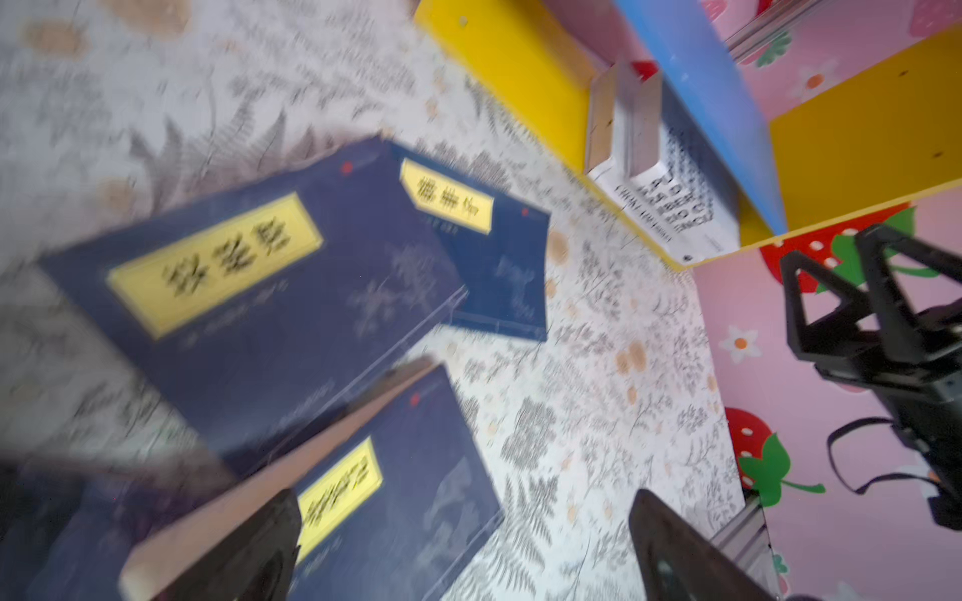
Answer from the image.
Input: In the camera's view, which way, left or right, should the navy book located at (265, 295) be pushed to move it toward the gripper?
Output: right
Input: If the right side of the image is trimmed away right up to the gripper, is the navy book removed?
Output: no
